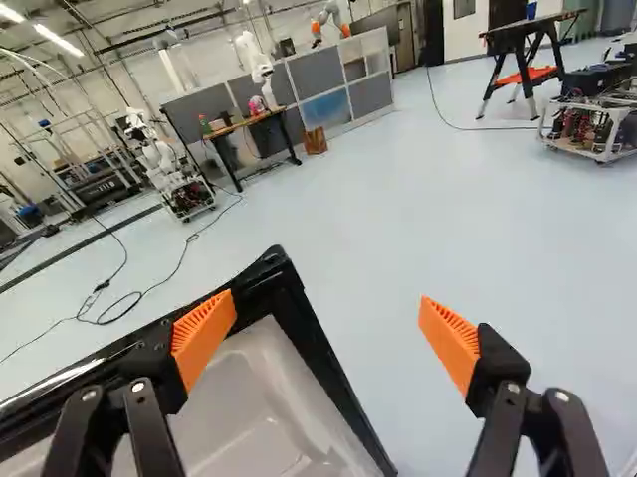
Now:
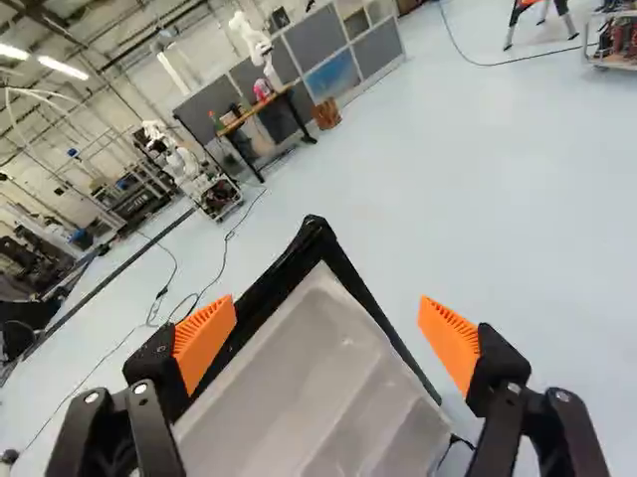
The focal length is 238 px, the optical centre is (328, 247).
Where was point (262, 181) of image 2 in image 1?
[240, 190]
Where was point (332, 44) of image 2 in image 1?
[331, 81]
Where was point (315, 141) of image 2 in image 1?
[299, 163]
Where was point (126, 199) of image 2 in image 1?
[91, 182]
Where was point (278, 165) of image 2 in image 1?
[259, 178]
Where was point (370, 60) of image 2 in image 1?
[362, 103]
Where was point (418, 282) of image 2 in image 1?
[367, 310]
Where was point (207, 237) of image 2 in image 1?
[168, 235]
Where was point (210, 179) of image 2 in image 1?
[185, 177]
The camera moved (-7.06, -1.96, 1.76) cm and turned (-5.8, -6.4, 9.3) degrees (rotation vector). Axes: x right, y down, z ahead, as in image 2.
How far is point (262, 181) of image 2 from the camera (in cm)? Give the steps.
In image 1: (240, 190)
Lens distortion: small
Corrected for the turn = (240, 190) rotated by (5.8, 6.4, -9.3) degrees = (257, 179)
Shift in x = 257 - 262 = -5 px, too small to triangulate
Depth ≈ 311.0 cm
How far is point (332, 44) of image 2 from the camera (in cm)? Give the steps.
In image 1: (331, 81)
Lens distortion: small
Corrected for the turn = (331, 81) rotated by (5.8, 6.4, -9.3) degrees = (328, 42)
Shift in x = 328 - 332 = -4 px, too small to triangulate
Depth ≈ 326.4 cm
